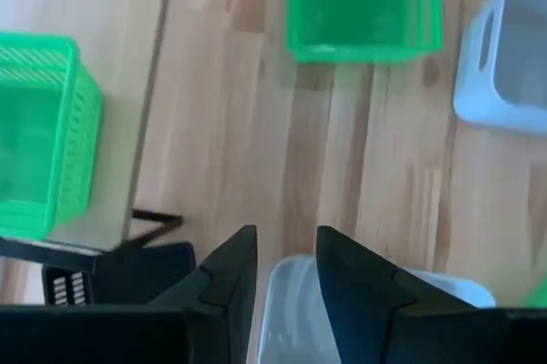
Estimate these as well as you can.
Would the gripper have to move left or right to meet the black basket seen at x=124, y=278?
Left.
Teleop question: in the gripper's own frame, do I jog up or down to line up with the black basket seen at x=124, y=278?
Down.
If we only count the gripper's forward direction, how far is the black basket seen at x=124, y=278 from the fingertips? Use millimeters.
Roughly 216 mm.
